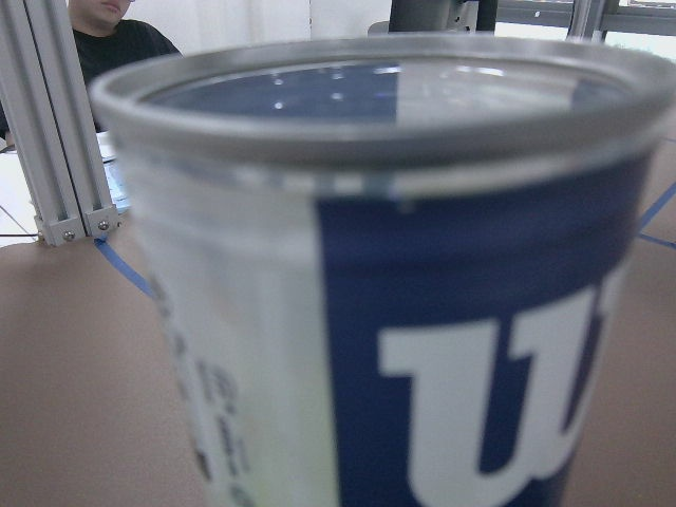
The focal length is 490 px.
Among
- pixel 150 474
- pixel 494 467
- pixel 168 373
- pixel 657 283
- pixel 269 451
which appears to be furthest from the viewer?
pixel 657 283

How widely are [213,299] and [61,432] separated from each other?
0.670 ft

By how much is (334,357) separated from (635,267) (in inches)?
16.25

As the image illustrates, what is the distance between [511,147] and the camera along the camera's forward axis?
0.542ft

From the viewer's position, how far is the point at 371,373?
0.139m

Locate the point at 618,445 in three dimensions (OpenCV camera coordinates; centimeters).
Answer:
(16.0, 10.8, 27.9)

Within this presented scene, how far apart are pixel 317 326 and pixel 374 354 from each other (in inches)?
0.71

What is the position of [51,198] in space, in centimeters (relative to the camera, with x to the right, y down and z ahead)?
(-25.9, -5.2, 44.1)

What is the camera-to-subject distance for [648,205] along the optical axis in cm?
56.5

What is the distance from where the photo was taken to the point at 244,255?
135 mm

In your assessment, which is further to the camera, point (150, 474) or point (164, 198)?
point (150, 474)

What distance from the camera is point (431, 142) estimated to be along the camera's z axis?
0.145 meters

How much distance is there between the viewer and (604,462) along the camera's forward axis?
0.882 ft

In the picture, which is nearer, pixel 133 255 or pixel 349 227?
pixel 349 227

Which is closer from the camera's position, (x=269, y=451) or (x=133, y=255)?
(x=269, y=451)

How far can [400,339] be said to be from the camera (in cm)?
14.0

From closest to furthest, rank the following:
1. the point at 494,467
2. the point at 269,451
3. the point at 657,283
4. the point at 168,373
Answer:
the point at 269,451 → the point at 494,467 → the point at 168,373 → the point at 657,283

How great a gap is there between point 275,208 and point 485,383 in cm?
9.0

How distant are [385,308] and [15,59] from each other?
40.4 cm

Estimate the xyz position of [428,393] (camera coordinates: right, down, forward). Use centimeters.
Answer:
(2.7, 4.1, 14.7)

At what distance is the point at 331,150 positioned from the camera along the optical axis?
13.4 cm

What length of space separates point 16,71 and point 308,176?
380mm

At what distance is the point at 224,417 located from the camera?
6.80 inches
